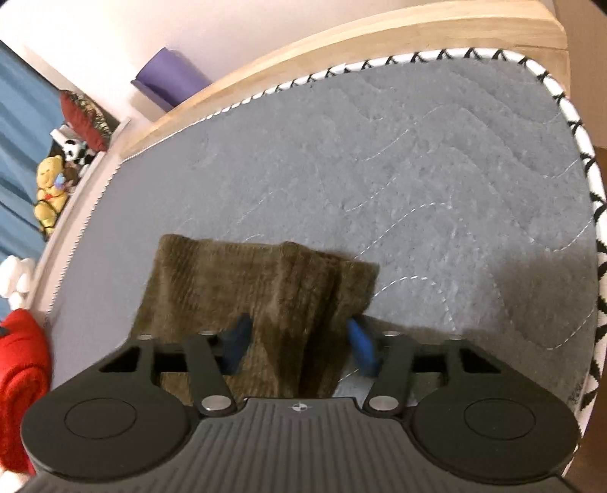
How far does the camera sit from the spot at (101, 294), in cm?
58.3
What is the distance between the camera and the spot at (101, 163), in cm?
107.5
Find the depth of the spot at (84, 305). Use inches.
25.2
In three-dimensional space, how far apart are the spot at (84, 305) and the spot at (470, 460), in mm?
902
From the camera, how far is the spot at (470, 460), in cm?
3.8
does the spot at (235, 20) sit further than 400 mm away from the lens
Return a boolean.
True
